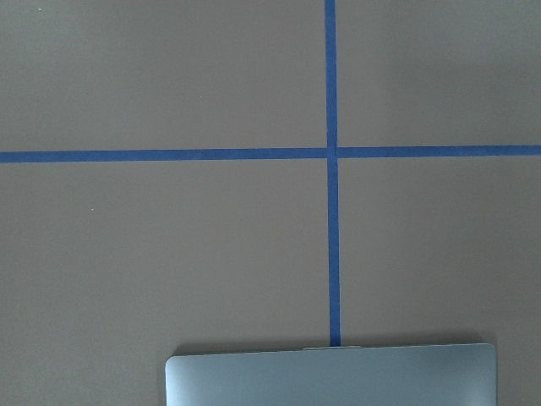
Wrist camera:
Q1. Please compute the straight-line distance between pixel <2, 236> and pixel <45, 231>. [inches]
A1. 1.6

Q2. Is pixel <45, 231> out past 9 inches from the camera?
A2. Yes.

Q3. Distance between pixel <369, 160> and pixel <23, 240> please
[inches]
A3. 13.1

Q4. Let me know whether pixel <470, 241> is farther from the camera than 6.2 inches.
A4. Yes.

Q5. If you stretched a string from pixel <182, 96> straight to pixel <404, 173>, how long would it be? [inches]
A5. 8.7

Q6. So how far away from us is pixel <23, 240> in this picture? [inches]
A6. 14.3

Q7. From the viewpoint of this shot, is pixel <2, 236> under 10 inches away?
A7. No.

